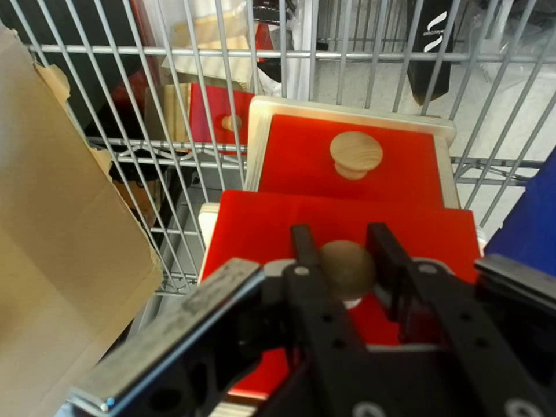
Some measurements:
Measured from the camera, is the point at (2, 130) farther than the point at (452, 220)?
A: No B: Yes
=> B
Measured from the camera, is the point at (172, 368) farther than the point at (47, 74)?
A: No B: Yes
=> A
Measured from the camera, is the point at (10, 112) farther than the point at (54, 340)?
A: Yes B: No
=> B
distance camera the point at (430, 398)
A: 0.18 m B: 0.08 m C: 0.37 m
=> B
Distance between the point at (430, 398) and the point at (172, 368) please
A: 0.12 m B: 0.05 m
=> B
Any idea how far the point at (452, 220) is from the point at (2, 130)?
A: 0.12 m B: 0.07 m C: 0.31 m D: 0.19 m
=> C
